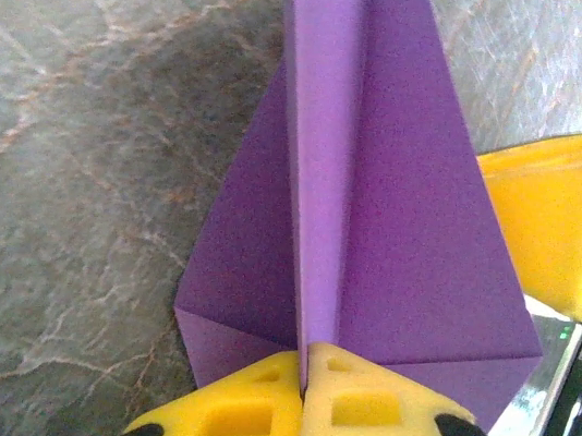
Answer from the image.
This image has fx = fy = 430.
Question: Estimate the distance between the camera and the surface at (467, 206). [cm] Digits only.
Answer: 8.7

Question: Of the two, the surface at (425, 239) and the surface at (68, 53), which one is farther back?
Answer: surface at (425, 239)

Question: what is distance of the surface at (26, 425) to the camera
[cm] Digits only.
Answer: 7.1

